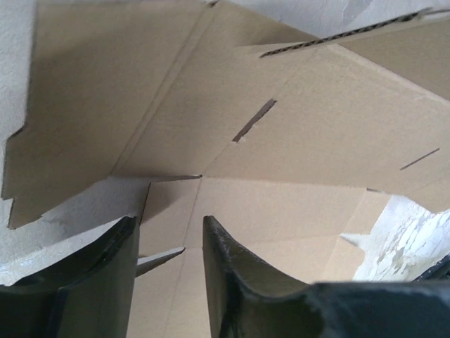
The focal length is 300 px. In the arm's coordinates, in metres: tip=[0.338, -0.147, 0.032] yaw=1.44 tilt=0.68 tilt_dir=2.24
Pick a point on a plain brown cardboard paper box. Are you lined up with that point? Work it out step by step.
Plain brown cardboard paper box: at (155, 75)
Spot straight below the gripper: (154, 208)
Gap right in the image ≈ -0.009 m
Gap up in the image ≈ 0.069 m
Image right, in the arm's axes = (cos(yaw), sin(yaw)) = (cos(1.44), sin(1.44)) = (0.130, 0.991)
Image up, in the arm's axes = (-sin(yaw), cos(yaw)) = (-0.991, 0.130)
Move = gap right · image right + gap up · image up = -0.009 · (0.130, 0.991) + 0.069 · (-0.991, 0.130) = (-0.070, 0.000) m
Goal = tip + move = (0.338, -0.147) + (-0.070, 0.000) = (0.268, -0.147) m
Length of the move = √((-0.070)² + 0.000²) = 0.070 m
Lined up (within 0.02 m)? 0.070 ≥ 0.02, so no
